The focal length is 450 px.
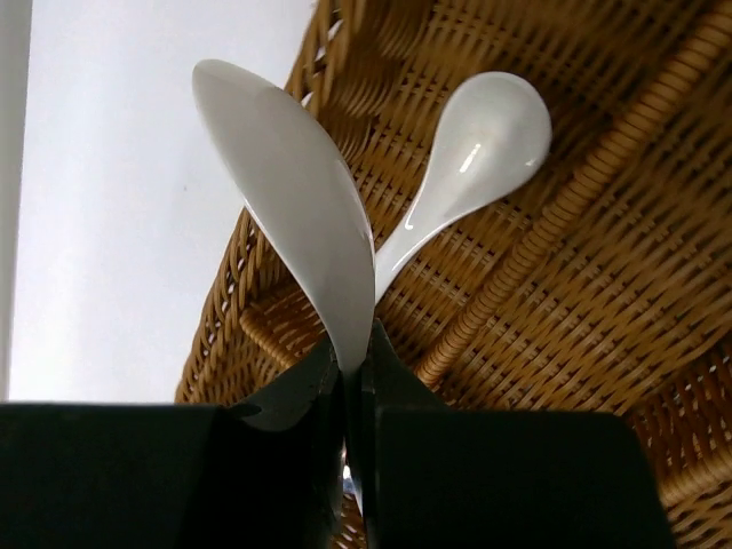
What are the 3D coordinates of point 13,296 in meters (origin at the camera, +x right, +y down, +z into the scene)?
(-0.377, 0.027, 0.461)

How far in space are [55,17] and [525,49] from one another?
0.310 m

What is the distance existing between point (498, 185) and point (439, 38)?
2.56 inches

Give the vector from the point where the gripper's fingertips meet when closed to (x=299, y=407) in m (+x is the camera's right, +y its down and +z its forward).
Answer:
(-0.007, 0.004, -0.072)

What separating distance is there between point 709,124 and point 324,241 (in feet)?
0.470

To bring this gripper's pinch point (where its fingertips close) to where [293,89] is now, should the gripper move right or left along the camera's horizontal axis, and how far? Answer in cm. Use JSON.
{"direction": "left", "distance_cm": 2.4}

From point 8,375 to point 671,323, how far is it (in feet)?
2.198

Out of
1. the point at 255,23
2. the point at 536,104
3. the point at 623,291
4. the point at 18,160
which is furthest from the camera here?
the point at 18,160

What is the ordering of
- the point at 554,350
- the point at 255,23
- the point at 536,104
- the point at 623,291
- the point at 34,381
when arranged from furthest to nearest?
1. the point at 34,381
2. the point at 255,23
3. the point at 554,350
4. the point at 623,291
5. the point at 536,104

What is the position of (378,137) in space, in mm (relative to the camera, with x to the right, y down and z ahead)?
(1, -62, 207)

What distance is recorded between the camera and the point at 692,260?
168 millimetres

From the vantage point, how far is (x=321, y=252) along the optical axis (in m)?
0.101

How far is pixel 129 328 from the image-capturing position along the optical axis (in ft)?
1.225

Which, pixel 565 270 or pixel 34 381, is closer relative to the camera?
pixel 565 270

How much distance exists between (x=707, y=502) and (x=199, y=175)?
1.033 ft

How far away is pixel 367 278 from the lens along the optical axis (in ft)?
0.362

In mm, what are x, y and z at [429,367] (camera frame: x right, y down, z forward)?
(21, 38, 177)

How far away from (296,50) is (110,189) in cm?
19.4

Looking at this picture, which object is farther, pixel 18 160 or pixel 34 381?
pixel 34 381

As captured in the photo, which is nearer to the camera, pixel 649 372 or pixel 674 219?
pixel 674 219

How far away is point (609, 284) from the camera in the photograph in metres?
0.185

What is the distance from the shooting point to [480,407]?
0.235 meters

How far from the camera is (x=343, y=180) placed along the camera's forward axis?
0.345 ft

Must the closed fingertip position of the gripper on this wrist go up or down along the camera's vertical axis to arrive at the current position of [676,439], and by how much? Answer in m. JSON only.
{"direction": "down", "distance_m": 0.041}

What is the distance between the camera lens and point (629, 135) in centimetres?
11.9

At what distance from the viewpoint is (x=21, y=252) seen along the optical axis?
0.421 meters

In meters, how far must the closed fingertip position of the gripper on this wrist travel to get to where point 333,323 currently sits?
0.046
